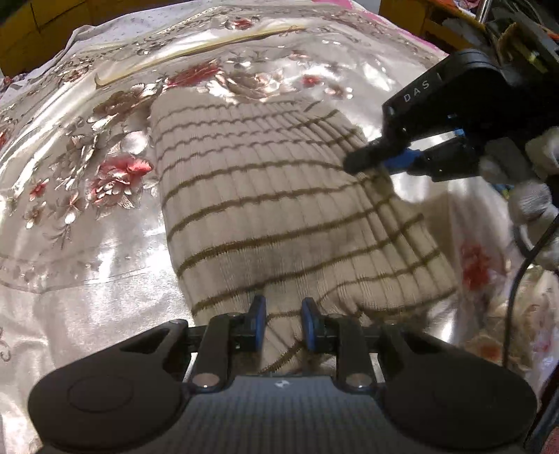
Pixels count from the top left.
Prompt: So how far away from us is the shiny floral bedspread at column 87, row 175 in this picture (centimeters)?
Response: 22.9 centimeters.

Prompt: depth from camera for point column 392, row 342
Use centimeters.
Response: 7.7 centimeters.

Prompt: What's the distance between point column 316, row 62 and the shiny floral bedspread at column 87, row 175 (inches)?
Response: 14.3 inches.

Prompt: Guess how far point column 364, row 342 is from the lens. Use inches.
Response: 3.1 inches.

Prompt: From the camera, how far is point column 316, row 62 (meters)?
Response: 0.338 meters.

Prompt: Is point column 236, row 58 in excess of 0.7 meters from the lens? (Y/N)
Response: N.

